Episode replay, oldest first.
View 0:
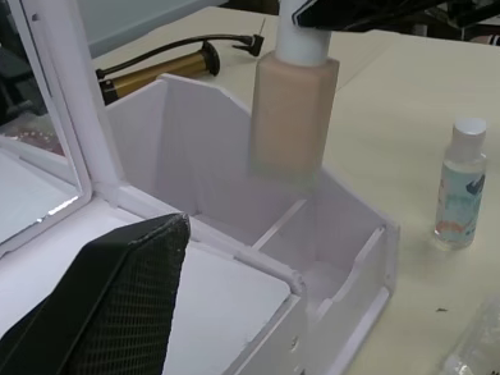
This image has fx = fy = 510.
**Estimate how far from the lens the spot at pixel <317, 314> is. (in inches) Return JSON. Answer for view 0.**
{"value_in": 10.8}

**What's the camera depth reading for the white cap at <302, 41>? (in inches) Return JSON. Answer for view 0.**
{"value_in": 8.9}

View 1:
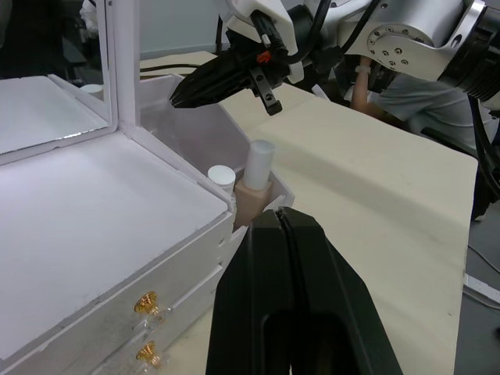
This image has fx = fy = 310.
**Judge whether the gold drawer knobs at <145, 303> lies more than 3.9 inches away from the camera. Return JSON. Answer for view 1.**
{"value": true}

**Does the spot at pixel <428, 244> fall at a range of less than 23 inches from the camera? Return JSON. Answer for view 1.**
{"value": true}

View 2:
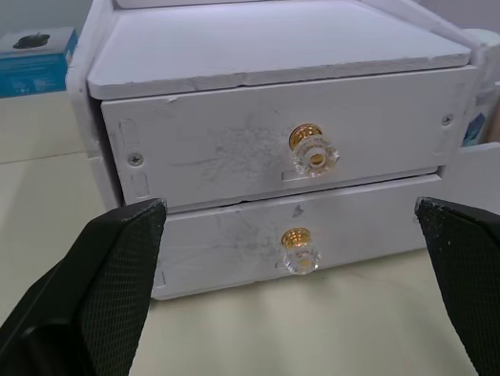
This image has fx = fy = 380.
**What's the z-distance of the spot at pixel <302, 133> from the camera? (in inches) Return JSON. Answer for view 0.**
{"value_in": 9.8}

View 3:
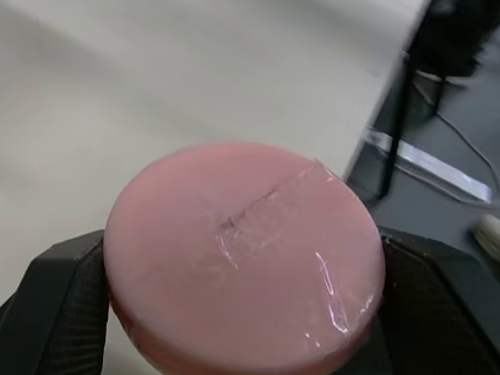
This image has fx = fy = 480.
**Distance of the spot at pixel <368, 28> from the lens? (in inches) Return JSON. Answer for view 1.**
{"value_in": 10.1}

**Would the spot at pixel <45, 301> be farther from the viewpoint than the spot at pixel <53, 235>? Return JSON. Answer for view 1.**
{"value": false}

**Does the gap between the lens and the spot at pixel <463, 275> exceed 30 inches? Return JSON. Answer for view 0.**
{"value": false}

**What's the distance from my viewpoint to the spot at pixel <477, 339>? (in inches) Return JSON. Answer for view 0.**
{"value_in": 12.3}

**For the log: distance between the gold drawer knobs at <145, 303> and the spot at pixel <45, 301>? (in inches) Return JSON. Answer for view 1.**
{"value_in": 2.2}

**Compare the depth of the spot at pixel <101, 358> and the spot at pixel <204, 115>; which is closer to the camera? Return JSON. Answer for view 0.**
{"value": "spot at pixel <101, 358>"}

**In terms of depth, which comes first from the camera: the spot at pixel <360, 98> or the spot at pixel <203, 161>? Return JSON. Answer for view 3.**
{"value": "spot at pixel <203, 161>"}

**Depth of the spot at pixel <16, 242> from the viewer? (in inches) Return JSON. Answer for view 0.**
{"value_in": 9.9}

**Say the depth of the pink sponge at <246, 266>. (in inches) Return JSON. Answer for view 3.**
{"value_in": 3.4}

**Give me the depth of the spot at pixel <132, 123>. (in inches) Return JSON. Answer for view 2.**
{"value_in": 5.6}

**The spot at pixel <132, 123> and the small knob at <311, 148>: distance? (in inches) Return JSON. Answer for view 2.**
{"value_in": 2.9}

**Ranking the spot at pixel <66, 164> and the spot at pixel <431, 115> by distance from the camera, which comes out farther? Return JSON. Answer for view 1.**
{"value": "spot at pixel <431, 115>"}

